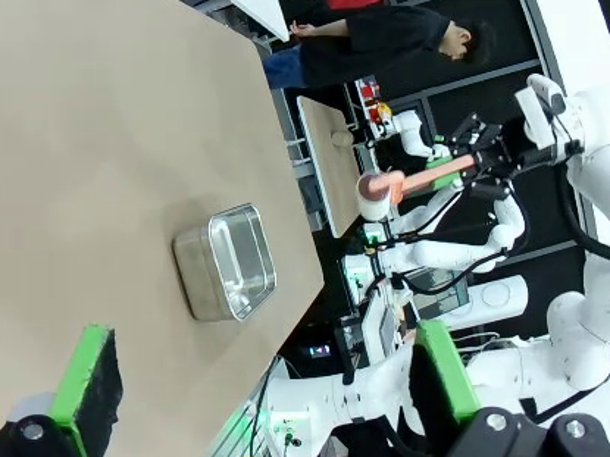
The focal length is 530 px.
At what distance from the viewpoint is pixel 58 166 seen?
432 millimetres

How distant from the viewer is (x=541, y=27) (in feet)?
12.331

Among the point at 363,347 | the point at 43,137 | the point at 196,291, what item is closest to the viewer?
the point at 43,137

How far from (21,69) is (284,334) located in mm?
610

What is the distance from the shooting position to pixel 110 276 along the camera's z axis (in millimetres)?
473

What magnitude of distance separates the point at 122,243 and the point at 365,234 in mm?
2044

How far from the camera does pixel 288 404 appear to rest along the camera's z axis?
1084 millimetres

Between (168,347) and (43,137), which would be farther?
(168,347)

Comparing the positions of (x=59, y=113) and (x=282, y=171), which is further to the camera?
(x=282, y=171)

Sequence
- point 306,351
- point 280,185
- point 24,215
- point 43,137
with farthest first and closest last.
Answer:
point 306,351
point 280,185
point 43,137
point 24,215

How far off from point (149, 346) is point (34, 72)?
28.4 cm

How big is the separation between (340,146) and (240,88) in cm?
162.4

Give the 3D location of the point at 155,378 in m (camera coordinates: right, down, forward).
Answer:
(-0.145, 0.150, 0.500)

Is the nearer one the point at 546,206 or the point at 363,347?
the point at 363,347

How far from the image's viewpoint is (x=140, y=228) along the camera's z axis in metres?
0.541

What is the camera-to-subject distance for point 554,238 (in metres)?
4.148

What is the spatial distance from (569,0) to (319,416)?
3.953m

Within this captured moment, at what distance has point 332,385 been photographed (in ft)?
3.579

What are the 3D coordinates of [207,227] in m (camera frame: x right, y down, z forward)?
(-0.105, -0.001, 0.571)

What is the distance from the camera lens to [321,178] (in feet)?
6.545

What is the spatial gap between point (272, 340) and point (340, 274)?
117.7 cm

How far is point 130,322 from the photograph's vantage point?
0.484 meters

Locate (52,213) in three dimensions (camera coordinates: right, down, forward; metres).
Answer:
(-0.211, -0.010, 0.412)
